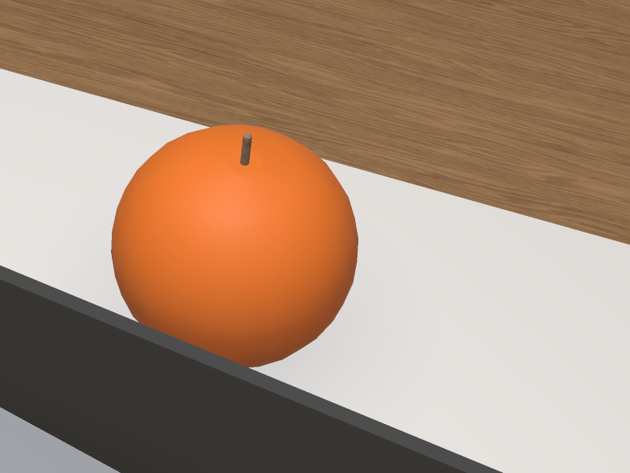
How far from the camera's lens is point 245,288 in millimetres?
471

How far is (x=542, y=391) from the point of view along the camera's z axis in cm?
52.2

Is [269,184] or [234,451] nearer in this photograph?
[234,451]

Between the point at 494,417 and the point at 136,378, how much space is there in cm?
12.9

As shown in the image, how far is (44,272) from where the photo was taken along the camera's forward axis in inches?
21.02

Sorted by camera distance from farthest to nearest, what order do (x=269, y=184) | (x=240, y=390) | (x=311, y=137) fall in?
(x=311, y=137), (x=269, y=184), (x=240, y=390)

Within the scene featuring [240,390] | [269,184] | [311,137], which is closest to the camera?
[240,390]

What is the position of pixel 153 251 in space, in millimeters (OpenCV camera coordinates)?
(-45, 4, 476)

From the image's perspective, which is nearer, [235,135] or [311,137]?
[235,135]

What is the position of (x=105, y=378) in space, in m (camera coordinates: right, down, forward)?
(-0.053, 0.036, 0.436)

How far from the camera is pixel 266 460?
1.412 ft

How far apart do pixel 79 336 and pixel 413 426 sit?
121 millimetres

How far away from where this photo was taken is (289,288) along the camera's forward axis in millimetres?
475

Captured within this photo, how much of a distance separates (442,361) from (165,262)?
0.332 ft

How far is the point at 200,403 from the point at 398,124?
1207mm

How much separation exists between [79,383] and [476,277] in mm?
161

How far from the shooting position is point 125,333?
42.1 cm

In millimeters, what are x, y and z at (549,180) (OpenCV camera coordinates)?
(217, -51, 1587)

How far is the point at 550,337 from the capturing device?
539 millimetres

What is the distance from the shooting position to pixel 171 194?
1.564ft

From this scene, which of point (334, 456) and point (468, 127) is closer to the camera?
point (334, 456)

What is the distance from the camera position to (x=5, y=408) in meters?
0.463

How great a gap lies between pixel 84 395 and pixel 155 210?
6.1 centimetres
